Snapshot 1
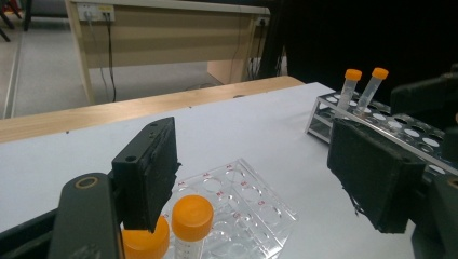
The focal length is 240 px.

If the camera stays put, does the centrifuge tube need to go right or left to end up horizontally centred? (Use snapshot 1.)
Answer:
left
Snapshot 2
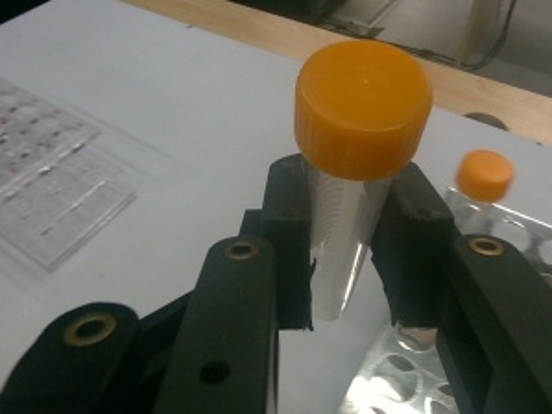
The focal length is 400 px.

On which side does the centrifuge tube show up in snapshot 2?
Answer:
right
